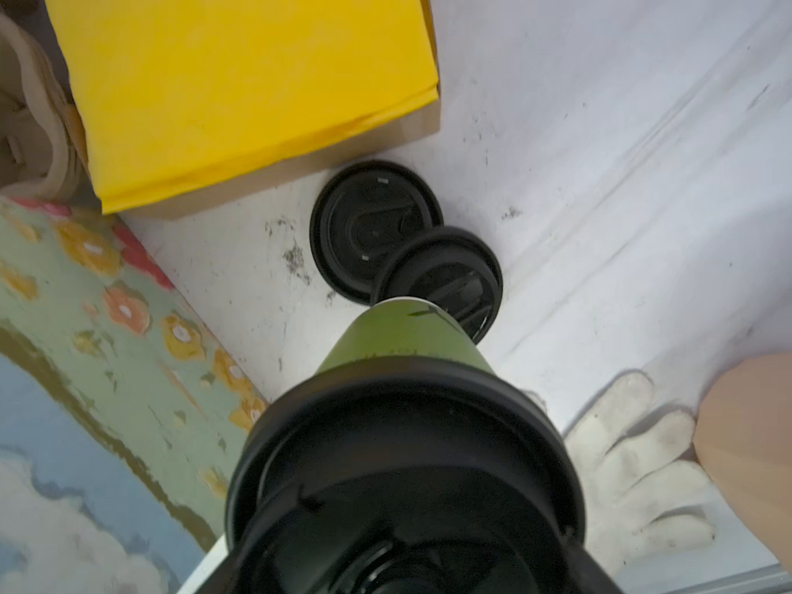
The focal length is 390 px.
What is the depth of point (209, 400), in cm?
25.6
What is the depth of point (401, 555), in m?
0.077
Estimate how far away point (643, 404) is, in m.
0.275
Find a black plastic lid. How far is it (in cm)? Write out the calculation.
Pixel: (445, 268)
Opposite edges: (388, 256), (501, 297)
Size in the image = sqrt((501 - 388)**2 + (297 - 256)**2) = 120 px
Real size ~ 7.3 cm
Depth = focal length * real size / size in the image = 390 * 7.3 / 120 = 23.7 cm
